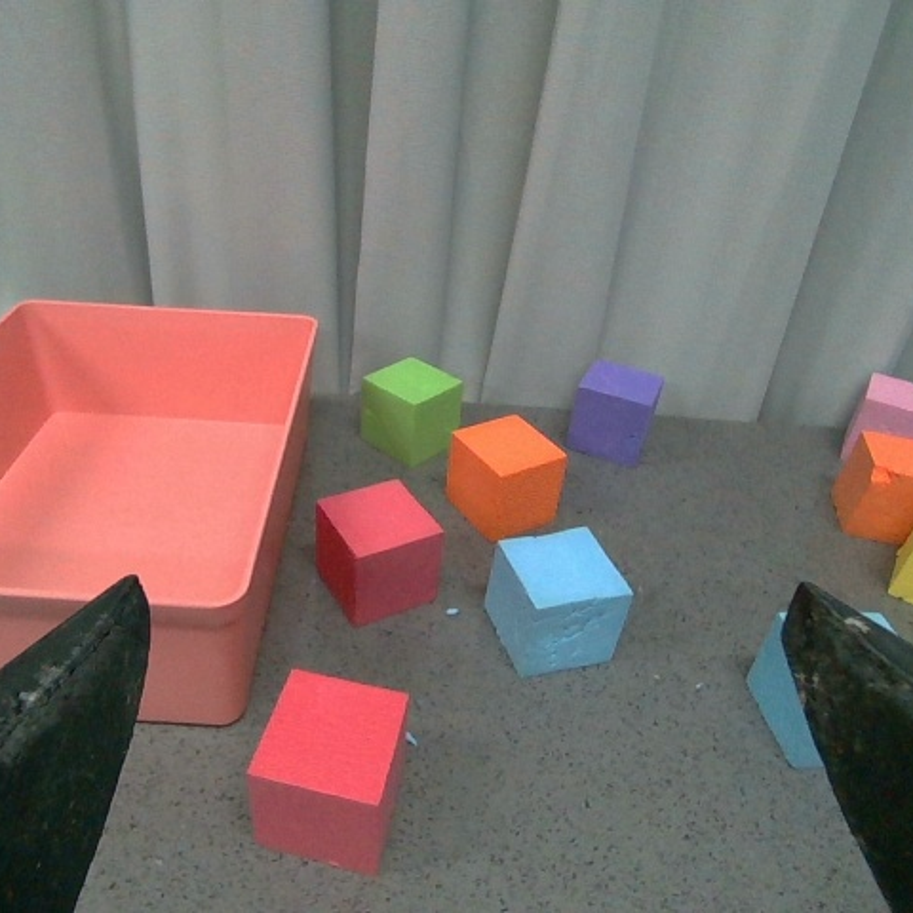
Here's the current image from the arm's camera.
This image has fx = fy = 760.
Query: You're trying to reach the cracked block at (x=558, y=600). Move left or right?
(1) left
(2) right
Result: 2
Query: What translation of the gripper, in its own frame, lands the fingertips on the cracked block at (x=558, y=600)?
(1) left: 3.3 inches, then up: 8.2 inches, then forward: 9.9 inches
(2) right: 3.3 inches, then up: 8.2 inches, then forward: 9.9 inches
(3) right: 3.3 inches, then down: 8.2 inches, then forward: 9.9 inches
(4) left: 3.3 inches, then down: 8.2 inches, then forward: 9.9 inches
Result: 3
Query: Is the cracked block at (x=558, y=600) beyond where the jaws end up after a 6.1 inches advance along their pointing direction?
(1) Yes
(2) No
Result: 1
